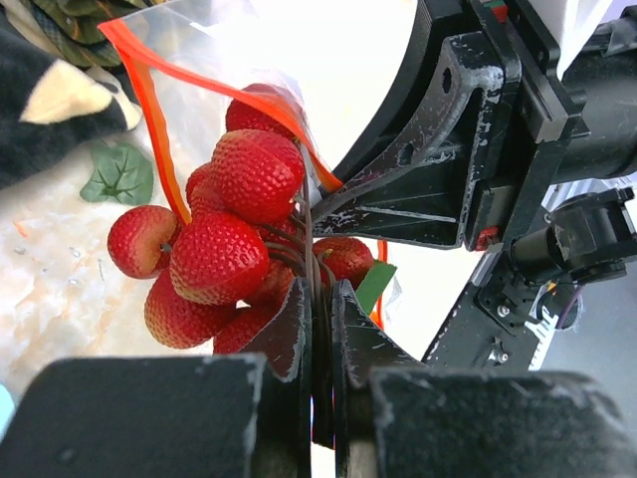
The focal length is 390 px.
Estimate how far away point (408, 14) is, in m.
0.59
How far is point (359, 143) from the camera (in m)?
0.18
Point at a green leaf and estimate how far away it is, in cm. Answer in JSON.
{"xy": [122, 178], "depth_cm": 35.1}
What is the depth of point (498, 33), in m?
0.11
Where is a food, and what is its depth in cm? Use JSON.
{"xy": [144, 233], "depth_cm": 17.5}
